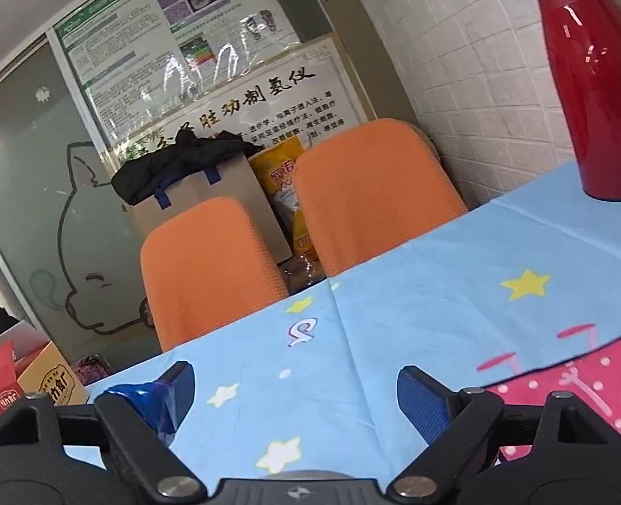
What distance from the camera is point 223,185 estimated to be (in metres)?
1.252

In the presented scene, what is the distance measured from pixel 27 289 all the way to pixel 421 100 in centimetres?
183.5

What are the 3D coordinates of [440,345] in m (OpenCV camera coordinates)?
(0.107, 0.075, 0.316)

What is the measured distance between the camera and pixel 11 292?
1543mm

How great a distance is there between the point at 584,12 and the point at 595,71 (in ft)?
0.230

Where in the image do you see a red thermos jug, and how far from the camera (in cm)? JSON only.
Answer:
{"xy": [611, 81], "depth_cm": 32.5}

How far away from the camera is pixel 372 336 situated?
1.230ft

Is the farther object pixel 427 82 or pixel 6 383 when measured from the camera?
pixel 427 82

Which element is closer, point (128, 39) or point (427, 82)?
point (427, 82)

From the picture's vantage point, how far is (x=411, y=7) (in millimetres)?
929

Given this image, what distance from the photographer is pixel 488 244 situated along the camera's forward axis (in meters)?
0.433

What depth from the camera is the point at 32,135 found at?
1353 mm

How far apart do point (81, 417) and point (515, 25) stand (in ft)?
2.597

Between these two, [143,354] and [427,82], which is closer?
[427,82]

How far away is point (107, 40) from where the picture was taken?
4.071ft

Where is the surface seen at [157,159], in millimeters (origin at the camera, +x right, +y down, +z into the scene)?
(-503, -314, 1256)

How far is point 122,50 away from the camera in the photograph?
4.141 ft

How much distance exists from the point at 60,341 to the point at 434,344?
73.21 inches
